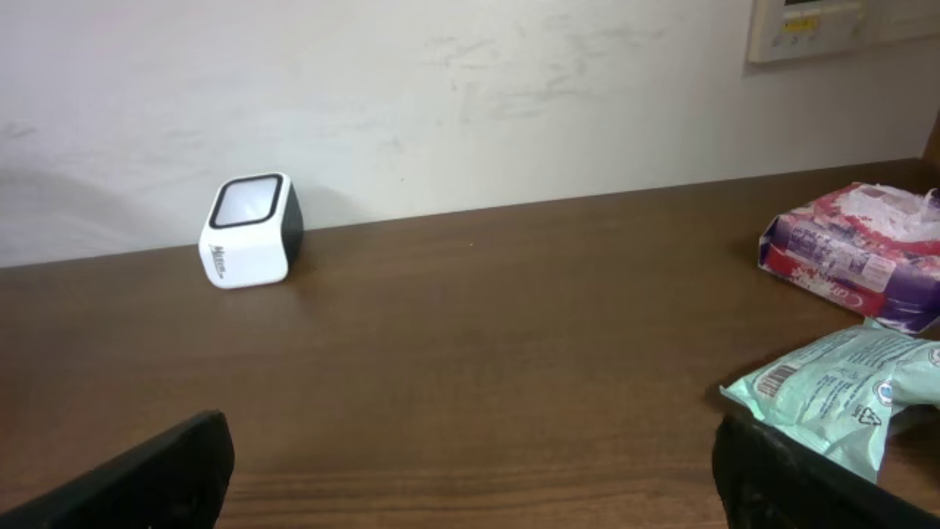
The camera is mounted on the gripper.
The image puts the barcode near <782, 373> at a depth of 27.5 centimeters.
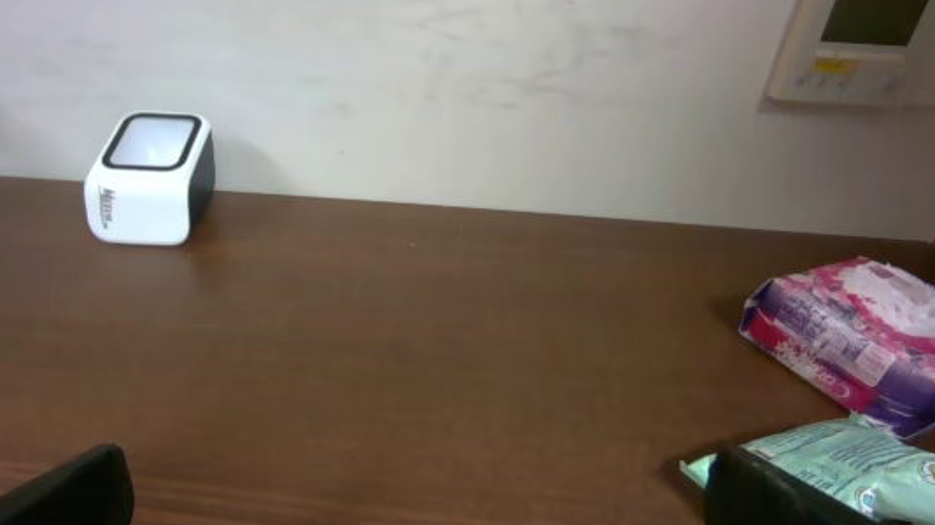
The image puts the teal packet near <888, 478> at a depth of 26.8 centimeters.
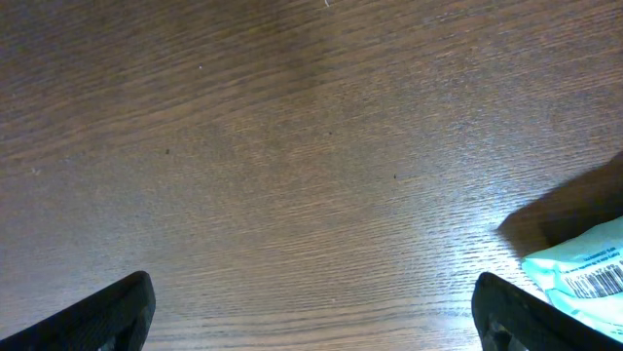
The image puts the barcode near <598, 284> at a depth of 15.2 centimeters.
